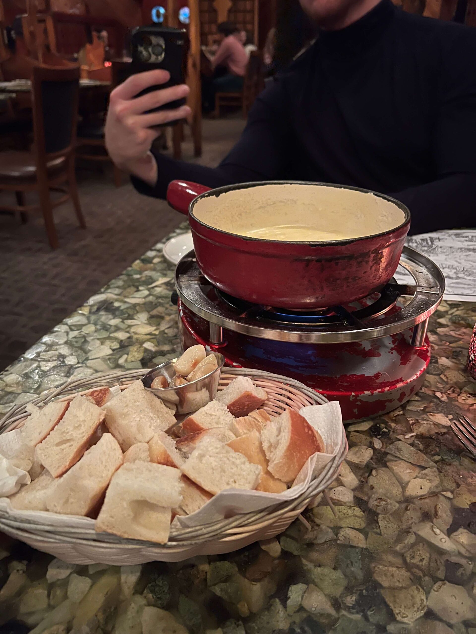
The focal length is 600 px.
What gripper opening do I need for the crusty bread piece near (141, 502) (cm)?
Probably around 5.3 cm.

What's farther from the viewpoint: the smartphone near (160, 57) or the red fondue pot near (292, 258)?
It would be the smartphone.

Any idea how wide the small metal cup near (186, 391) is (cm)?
That'd be about 6.3 cm.

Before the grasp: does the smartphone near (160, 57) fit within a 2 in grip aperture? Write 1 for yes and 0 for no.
0

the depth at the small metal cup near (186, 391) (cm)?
50.8 cm, roughly.

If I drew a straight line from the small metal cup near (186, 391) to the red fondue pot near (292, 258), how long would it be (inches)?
5.7 in

